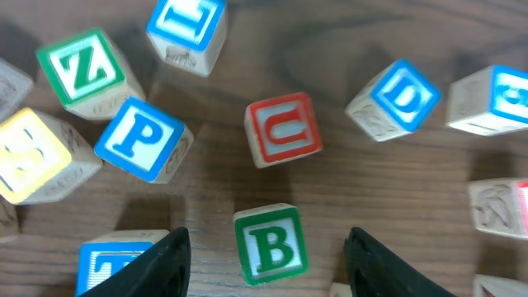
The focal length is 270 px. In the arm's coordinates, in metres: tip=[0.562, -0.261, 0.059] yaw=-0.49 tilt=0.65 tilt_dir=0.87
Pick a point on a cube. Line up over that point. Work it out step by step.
Cube: pixel (394, 102)
Spot straight below the gripper: (255, 234)
Gap right in the picture ≈ 0.071 m
Gap up in the picture ≈ 0.065 m
Picture right, in the arm's axes = (cos(yaw), sin(yaw)) = (cos(-0.49), sin(-0.49)) = (0.882, -0.471)
Picture up, in the arm's axes = (-sin(yaw), cos(yaw)) = (0.471, 0.882)
Move = gap right × picture right + gap up × picture up = 0.071 × (0.882, -0.471) + 0.065 × (0.471, 0.882) = (0.093, 0.024) m
Goal = tip + move = (0.562, -0.261) + (0.093, 0.024) = (0.655, -0.237) m
Distance to move = √(0.093² + 0.024²) = 0.096 m
Lined up before moving (within 0.02 m)? 0.096 ≥ 0.02, so no
